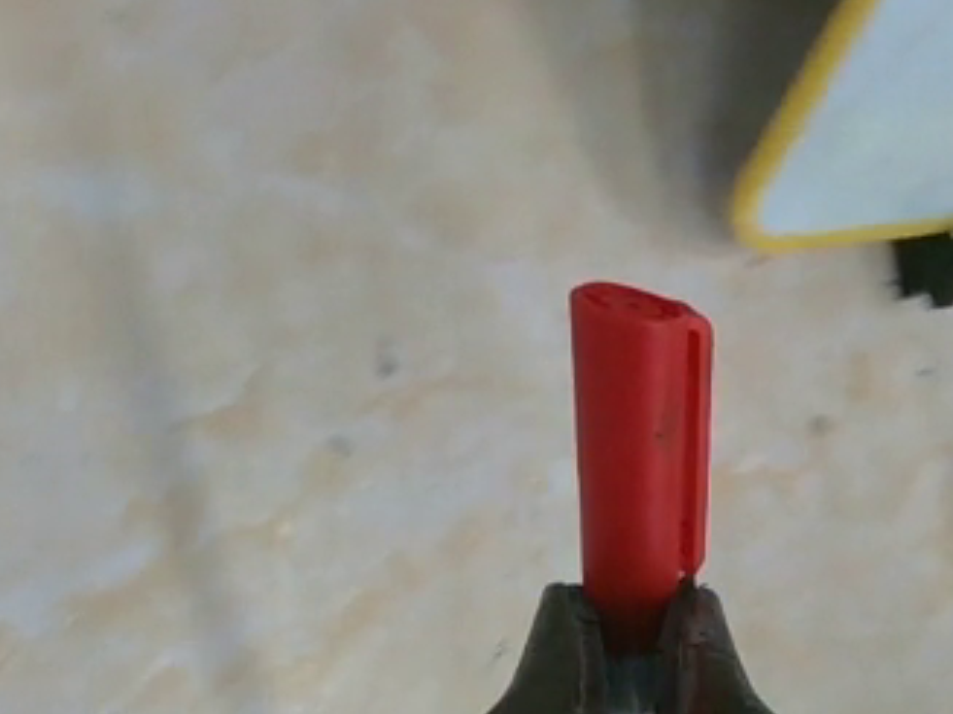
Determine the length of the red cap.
It's 3.8 cm long.
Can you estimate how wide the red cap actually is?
About 1.3 cm, judging by the image.
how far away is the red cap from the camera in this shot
Maybe 12.2 cm.
